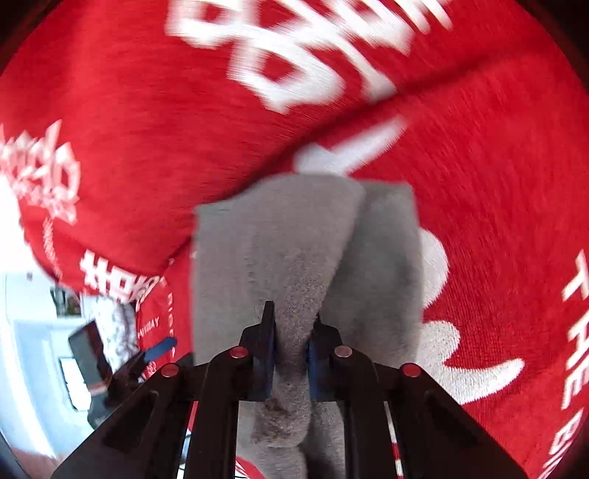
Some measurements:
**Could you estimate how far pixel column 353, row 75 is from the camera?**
13.1 centimeters

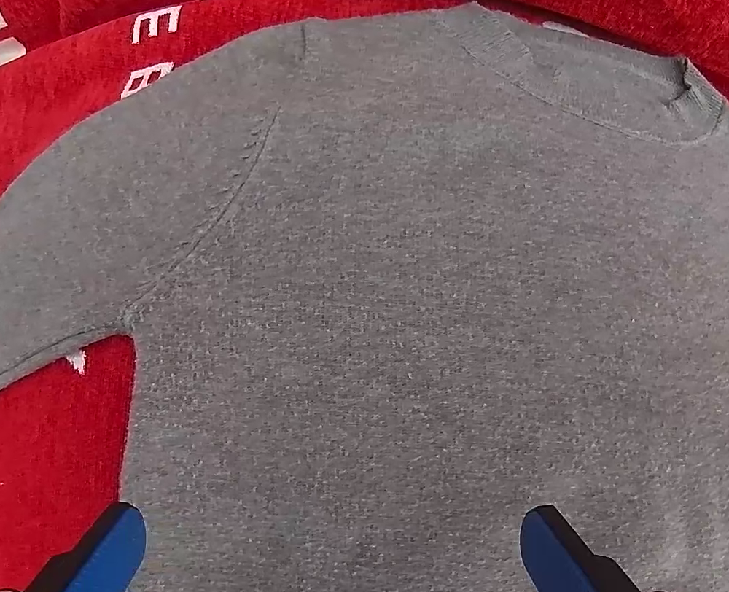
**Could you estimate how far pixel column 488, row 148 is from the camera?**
20.2 centimeters

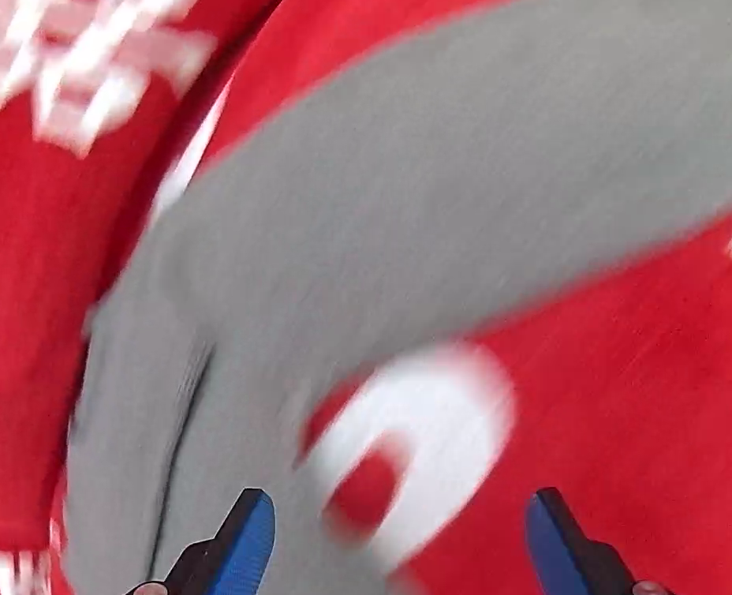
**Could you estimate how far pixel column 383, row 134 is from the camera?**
18.2 centimeters

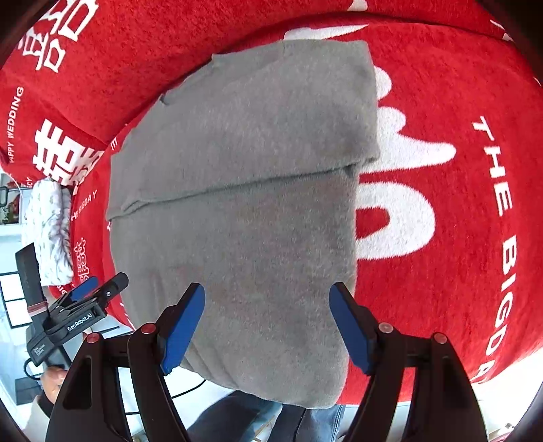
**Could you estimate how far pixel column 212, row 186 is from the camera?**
20.6 centimeters

